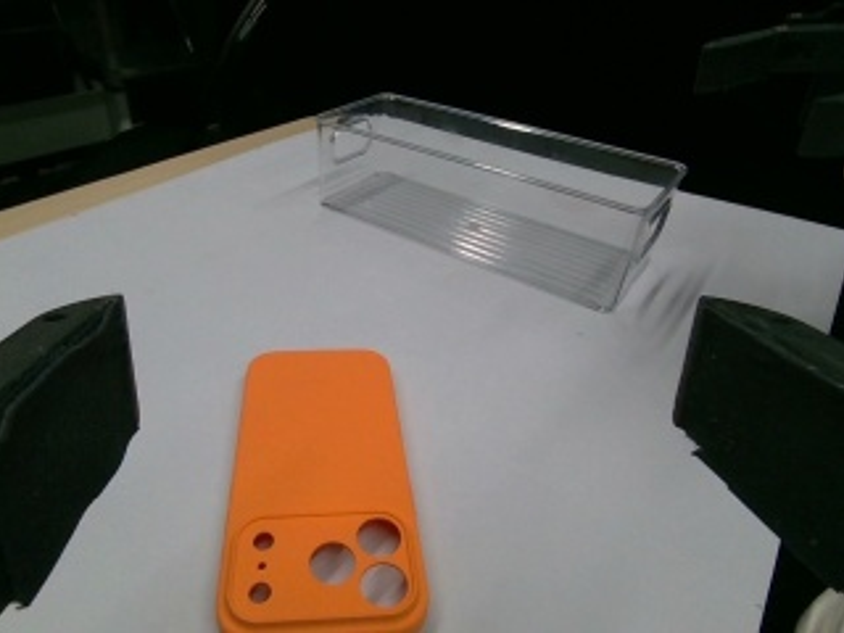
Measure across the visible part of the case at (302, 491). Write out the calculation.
Physical span ~ 7.5 cm
Edges: (230, 491), (412, 491)
Span in the image = 412 - 230 = 182 px
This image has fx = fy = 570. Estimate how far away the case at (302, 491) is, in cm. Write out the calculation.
Distance = focal length * physical span / span in the image = 570 * 7.5 / 182 = 23.5 cm
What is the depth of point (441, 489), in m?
0.256
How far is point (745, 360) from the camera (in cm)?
7.2
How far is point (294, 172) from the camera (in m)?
0.547
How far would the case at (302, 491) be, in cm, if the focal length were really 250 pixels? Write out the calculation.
Distance = focal length * physical span / span in the image = 250 * 7.5 / 182 = 10.3 cm
